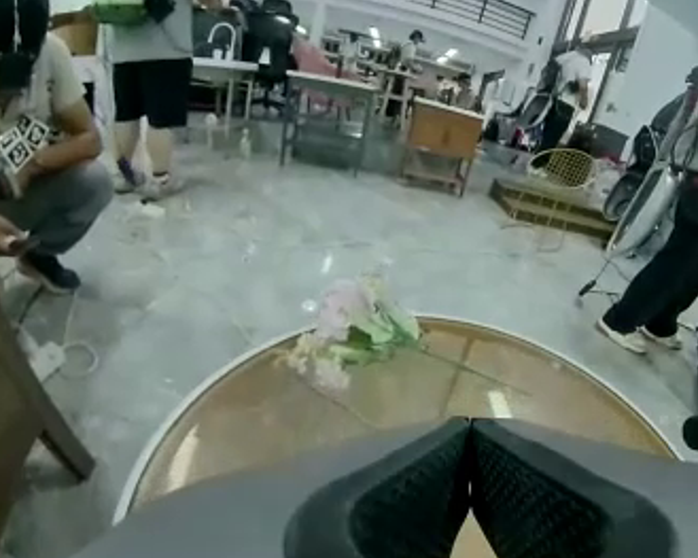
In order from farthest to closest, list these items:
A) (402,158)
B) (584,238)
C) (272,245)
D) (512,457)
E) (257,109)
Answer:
1. (257,109)
2. (402,158)
3. (584,238)
4. (272,245)
5. (512,457)

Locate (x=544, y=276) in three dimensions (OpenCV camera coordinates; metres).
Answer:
(1.072, -0.002, 1.555)

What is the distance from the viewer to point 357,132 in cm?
290.3

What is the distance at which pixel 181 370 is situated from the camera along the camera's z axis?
34.45 inches

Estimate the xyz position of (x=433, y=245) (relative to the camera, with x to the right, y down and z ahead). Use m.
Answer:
(0.462, -0.190, 1.736)

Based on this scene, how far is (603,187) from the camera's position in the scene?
2551 mm

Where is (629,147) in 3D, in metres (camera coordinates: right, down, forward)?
(3.153, -1.586, 2.581)

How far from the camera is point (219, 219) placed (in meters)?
1.694

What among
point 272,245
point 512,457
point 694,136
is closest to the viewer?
point 512,457

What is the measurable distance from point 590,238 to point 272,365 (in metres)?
2.962

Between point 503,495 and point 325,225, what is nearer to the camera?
point 503,495

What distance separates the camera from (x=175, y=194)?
6.256ft

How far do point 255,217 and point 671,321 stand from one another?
2182mm

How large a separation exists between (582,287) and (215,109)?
3.288 m

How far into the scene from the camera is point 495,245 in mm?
1858

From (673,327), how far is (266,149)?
3.331 m

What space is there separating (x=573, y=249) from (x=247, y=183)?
242.1cm

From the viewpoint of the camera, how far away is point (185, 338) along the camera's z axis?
97.7 cm

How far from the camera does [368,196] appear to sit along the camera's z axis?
2.296 meters

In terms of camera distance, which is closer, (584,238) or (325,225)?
(325,225)

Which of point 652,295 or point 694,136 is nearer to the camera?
point 694,136

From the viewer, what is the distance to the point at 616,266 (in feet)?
6.006

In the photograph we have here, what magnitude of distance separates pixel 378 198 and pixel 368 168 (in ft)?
2.562
